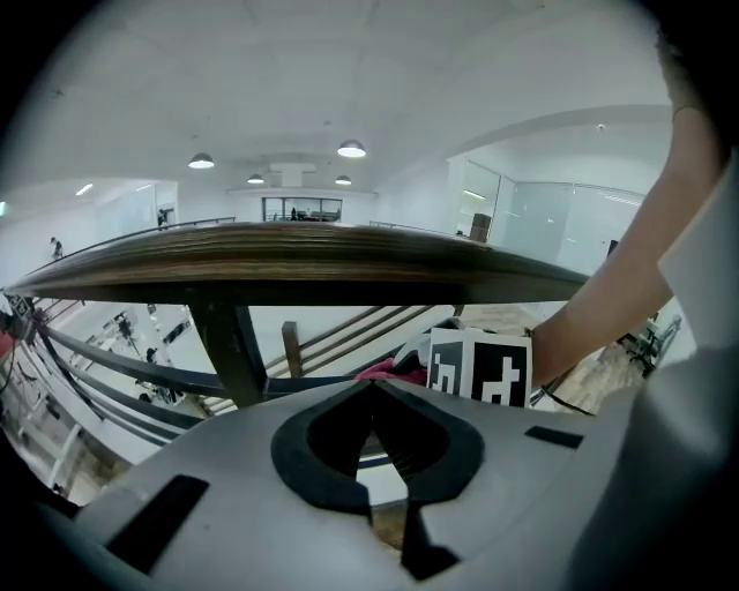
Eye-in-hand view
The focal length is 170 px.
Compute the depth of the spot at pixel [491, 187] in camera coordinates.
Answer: 280 centimetres.
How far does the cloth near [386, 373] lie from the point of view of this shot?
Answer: 26 centimetres.
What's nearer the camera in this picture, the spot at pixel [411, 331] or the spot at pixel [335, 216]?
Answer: The spot at pixel [411, 331].
